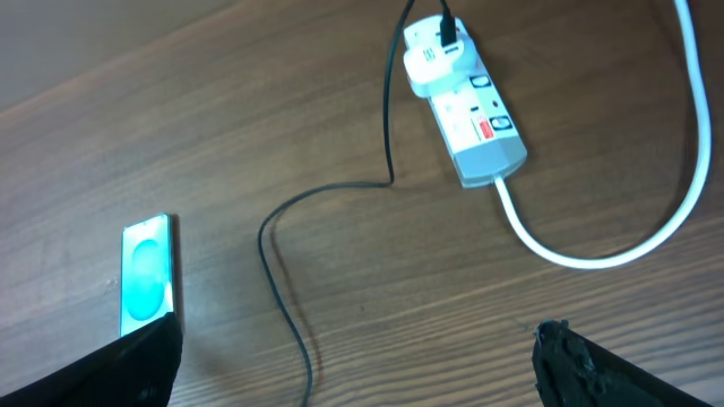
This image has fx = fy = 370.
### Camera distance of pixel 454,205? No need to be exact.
It's roughly 364 millimetres from the lens.

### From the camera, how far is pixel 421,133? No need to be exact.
Roughly 402 millimetres from the viewpoint.

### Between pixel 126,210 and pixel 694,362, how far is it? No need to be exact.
approx 596 millimetres

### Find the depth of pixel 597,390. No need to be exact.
71 millimetres.

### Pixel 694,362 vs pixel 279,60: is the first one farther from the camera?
Nope

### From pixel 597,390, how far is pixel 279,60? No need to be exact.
I get 507 millimetres.

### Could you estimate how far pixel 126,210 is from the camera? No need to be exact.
471 millimetres from the camera.

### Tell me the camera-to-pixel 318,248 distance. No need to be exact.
It's 384 millimetres away.

